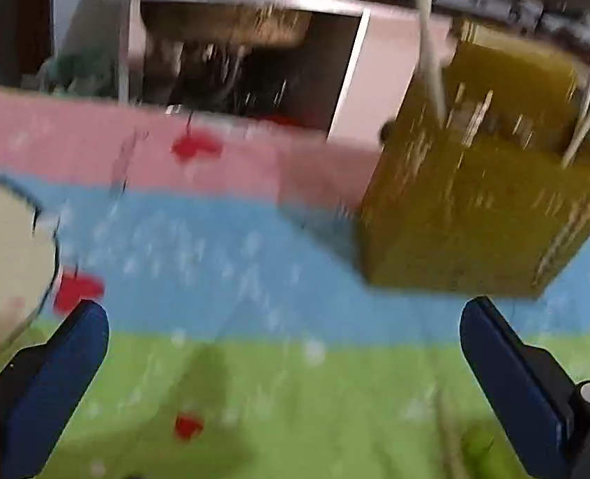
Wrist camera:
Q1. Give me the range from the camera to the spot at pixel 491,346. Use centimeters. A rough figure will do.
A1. 10 centimeters

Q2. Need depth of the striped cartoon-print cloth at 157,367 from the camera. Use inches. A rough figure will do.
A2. 8 inches

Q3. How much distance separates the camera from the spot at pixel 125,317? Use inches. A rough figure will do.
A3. 9 inches

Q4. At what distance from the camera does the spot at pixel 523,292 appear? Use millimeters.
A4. 299 millimeters

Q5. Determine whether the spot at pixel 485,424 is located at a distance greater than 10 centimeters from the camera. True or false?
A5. True

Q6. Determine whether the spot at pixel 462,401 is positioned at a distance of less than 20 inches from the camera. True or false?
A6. True

